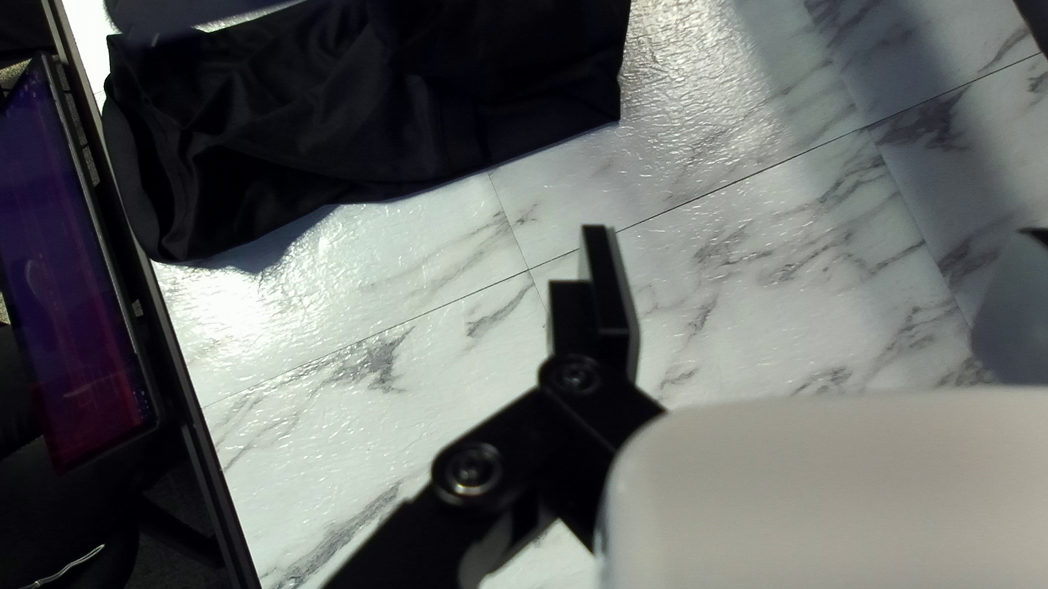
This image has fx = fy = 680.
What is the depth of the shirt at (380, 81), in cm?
58.8
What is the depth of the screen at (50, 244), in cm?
66.0
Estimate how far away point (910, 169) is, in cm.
56.4
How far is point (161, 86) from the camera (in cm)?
57.0
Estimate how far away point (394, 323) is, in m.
0.584
